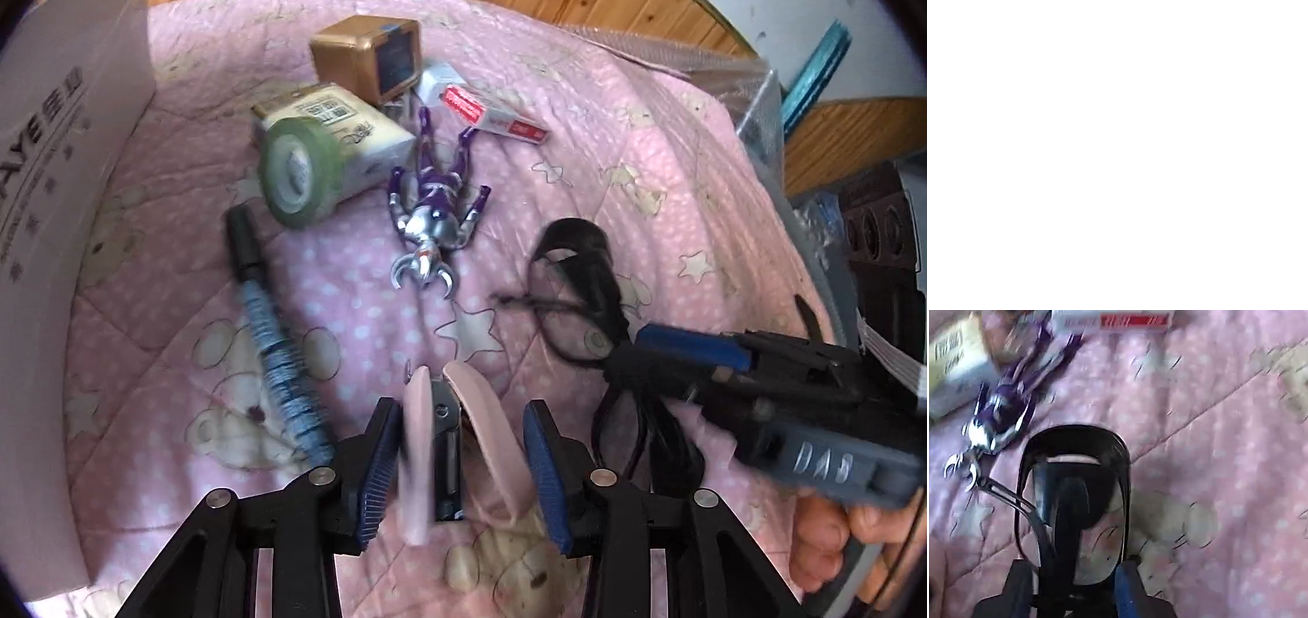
- Depth of the surface at (1246, 561) from the viewer?
- It's 131mm away.
- Next, the distance between the sunglasses at (1073, 549) and the surface at (1246, 561).
- Close to 70mm.
- What's the range from the camera to the surface at (1258, 511)?
- Maybe 139mm.
